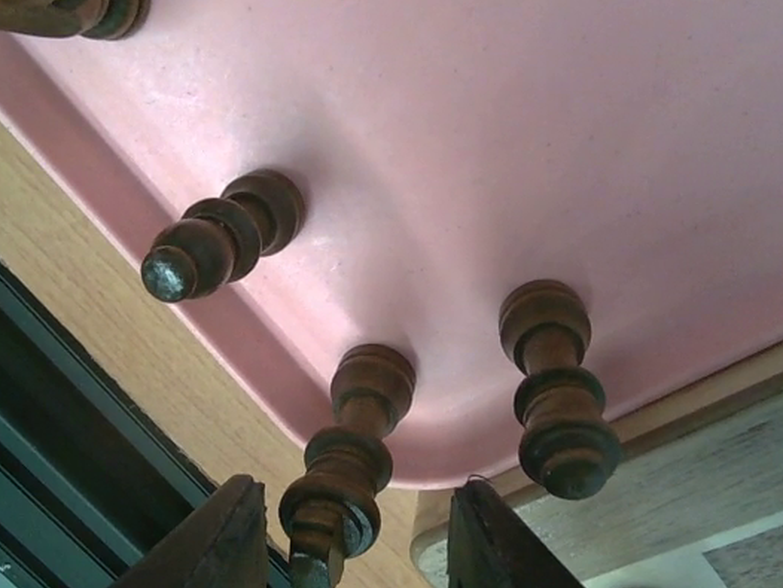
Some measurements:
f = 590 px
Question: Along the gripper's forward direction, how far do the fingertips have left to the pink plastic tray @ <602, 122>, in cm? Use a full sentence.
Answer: The approach depth from the fingertips to the pink plastic tray @ <602, 122> is about 3 cm.

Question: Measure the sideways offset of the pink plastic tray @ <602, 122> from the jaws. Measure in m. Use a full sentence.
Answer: The left-right offset of the pink plastic tray @ <602, 122> with respect to the end effector is 0.04 m to the right.

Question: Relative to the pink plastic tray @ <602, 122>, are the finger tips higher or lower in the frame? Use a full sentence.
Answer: The finger tips are lower in the frame.

